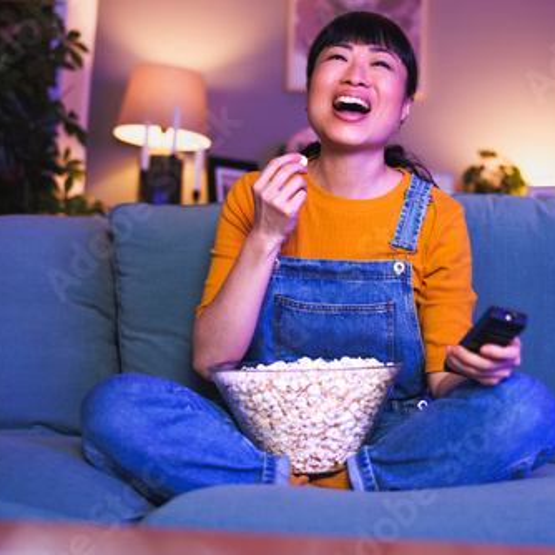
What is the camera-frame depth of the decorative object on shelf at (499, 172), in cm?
340.2
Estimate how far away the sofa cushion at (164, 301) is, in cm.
140.2
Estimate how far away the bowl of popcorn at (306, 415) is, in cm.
98.2
